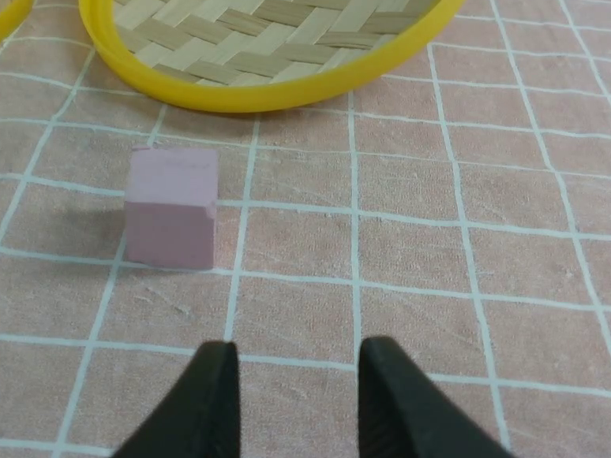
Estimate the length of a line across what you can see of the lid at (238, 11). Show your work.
Actual size ≈ 20.4 cm
Opposite edges: (80, 11), (456, 11)
Size in the image = 456 − 80 = 376 px
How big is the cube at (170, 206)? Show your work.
Actual size ≈ 4.7 cm
Opposite edges: (166, 267), (174, 148)
Size in the image = √((174 − 166)² + (267 − 148)²) = 119 px
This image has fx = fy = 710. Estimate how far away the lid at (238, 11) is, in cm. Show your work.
Distance from the camera = focal length × actual size / size in the image = 710 × 20.4 / 376 = 38.5 cm
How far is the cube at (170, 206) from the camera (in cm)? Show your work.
Distance from the camera = focal length × actual size / size in the image = 710 × 4.7 / 119 = 28.0 cm
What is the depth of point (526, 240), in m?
0.308
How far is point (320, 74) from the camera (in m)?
0.341
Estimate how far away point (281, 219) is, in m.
0.308
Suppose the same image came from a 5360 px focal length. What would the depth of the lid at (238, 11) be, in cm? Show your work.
Distance from the camera = focal length × actual size / size in the image = 5360 × 20.4 / 376 = 290.8 cm
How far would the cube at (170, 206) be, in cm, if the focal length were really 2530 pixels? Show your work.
Distance from the camera = focal length × actual size / size in the image = 2530 × 4.7 / 119 = 99.9 cm
